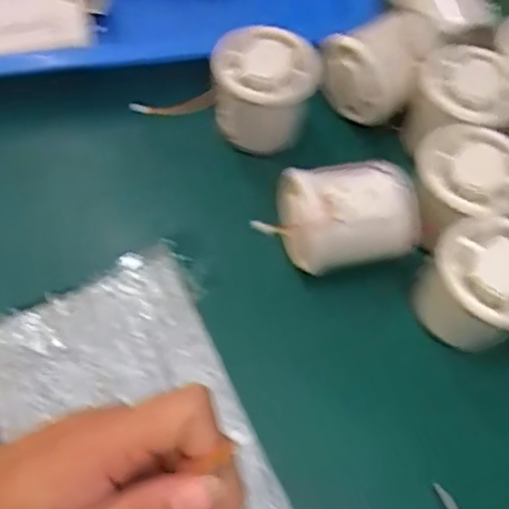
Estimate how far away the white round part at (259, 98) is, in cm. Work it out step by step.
Edges: (265, 25), (265, 154)
Actual span ≈ 8.1 cm
Span in pixels = 154 − 25 = 129 px
Focal length ≈ 620 px
Distance from the camera = focal length × actual span ÷ span in pixels = 620 × 8.1 ÷ 129 = 38.9 cm
